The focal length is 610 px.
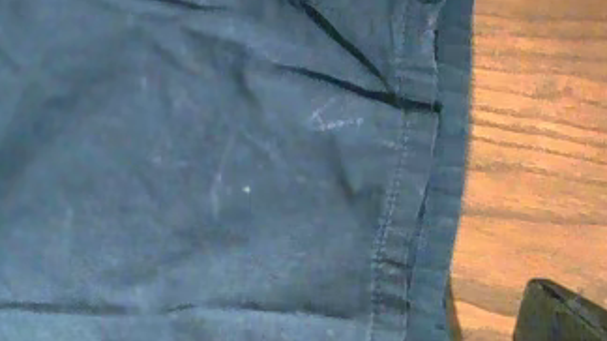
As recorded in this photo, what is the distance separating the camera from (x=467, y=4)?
0.773 feet

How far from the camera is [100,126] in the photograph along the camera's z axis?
0.234 metres

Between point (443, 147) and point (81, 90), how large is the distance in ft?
0.470

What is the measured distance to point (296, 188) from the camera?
24.3cm

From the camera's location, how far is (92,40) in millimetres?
228

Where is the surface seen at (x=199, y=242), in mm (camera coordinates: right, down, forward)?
(-42, 29, 245)

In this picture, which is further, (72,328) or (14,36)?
(72,328)

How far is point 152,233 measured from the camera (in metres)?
0.243

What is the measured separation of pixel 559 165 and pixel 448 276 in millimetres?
60

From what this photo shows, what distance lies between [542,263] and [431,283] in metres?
0.043

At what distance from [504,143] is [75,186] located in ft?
0.554

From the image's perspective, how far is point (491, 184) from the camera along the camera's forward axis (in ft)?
0.813

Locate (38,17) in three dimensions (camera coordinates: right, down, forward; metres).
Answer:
(-0.105, -0.060, 0.225)

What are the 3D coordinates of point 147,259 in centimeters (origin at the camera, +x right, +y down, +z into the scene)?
(-6.4, 3.6, 24.4)

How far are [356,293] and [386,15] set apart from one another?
0.109 meters

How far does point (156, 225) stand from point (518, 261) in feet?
0.465

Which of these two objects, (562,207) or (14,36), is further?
(562,207)

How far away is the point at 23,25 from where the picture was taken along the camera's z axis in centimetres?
22.5

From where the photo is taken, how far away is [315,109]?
23.8 centimetres

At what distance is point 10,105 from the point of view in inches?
9.06
